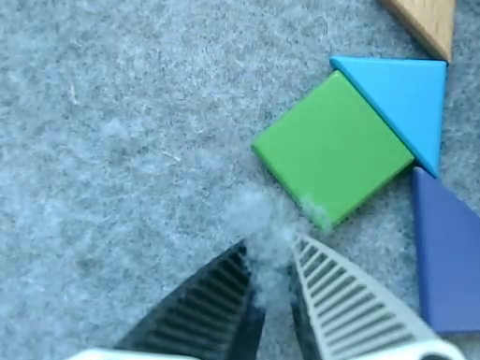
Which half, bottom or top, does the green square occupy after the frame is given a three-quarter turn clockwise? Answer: Top
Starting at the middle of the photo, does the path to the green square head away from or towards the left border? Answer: Away from
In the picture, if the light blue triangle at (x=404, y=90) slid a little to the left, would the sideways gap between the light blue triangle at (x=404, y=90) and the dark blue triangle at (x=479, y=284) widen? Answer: Yes
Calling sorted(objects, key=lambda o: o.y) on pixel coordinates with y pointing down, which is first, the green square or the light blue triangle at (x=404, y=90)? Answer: The light blue triangle
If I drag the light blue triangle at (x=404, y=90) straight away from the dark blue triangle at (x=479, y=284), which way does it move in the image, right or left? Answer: Left
